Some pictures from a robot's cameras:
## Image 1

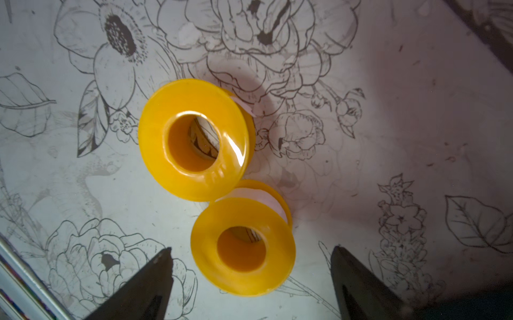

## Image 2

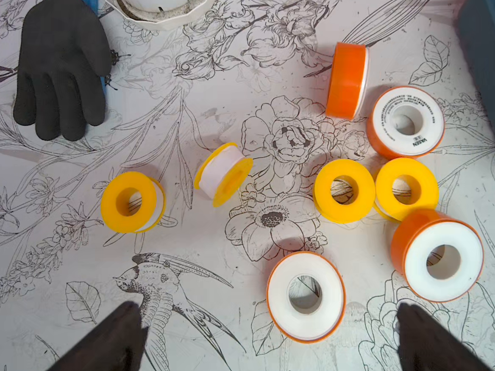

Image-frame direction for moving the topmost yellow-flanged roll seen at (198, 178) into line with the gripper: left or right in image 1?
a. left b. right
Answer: b.
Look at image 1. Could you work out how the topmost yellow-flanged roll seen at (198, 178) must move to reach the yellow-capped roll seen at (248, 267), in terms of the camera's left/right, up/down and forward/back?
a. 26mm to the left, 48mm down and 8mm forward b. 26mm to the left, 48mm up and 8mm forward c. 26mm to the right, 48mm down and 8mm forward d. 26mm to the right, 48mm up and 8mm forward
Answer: c.
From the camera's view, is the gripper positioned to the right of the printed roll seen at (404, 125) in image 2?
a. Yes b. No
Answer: b.
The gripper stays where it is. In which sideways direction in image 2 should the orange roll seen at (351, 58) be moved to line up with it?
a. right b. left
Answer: b.
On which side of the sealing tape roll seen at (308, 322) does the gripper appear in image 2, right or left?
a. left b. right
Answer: a.
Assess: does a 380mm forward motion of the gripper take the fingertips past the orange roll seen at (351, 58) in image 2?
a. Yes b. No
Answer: a.
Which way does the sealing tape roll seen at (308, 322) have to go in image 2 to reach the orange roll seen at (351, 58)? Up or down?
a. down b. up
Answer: b.
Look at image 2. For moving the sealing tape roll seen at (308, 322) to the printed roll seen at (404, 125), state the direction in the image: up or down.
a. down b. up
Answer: b.
